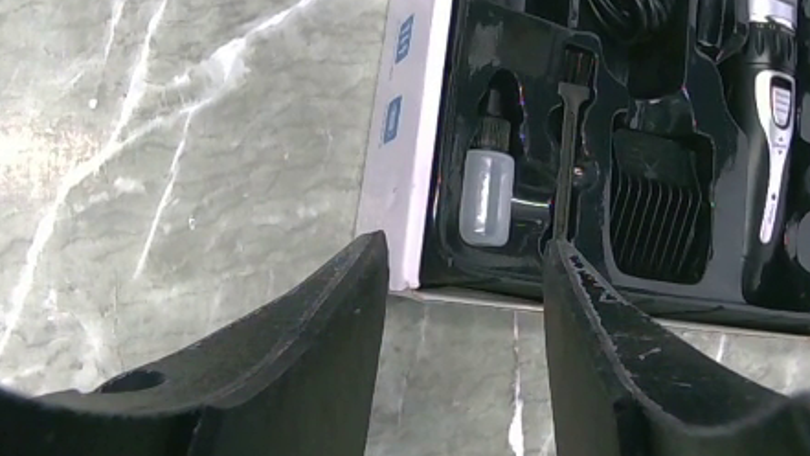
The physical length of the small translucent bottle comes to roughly 53 mm.
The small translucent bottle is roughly 17 mm across.
